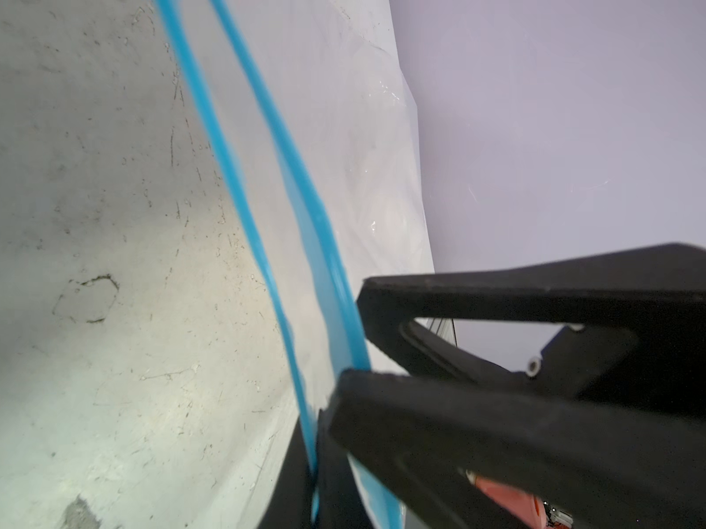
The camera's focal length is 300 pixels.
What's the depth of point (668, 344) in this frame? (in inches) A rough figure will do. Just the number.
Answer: 3
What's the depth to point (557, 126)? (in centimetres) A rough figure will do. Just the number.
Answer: 54
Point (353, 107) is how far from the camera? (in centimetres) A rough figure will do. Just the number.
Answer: 36
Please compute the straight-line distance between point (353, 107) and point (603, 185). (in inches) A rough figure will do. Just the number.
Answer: 18
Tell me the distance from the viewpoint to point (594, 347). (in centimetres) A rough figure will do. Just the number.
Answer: 8
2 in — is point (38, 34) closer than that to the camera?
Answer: no
